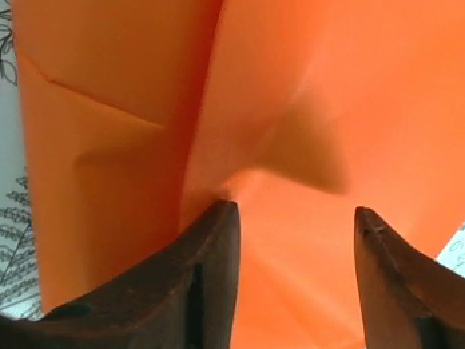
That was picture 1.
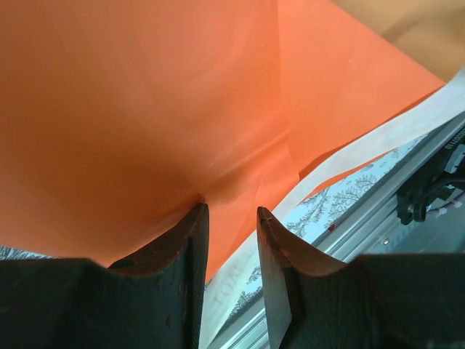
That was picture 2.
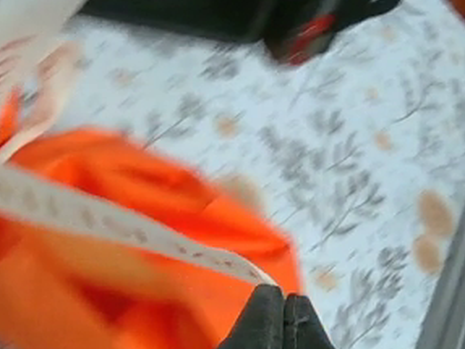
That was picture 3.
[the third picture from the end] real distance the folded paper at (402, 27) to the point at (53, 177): 10.7 cm
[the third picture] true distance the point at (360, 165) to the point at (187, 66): 13.9 cm
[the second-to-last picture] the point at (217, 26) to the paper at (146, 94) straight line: 4.2 cm
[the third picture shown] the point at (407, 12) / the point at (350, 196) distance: 23.5 cm
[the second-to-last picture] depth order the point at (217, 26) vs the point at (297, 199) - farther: the point at (297, 199)
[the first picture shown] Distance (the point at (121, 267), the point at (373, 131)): 8.9 cm
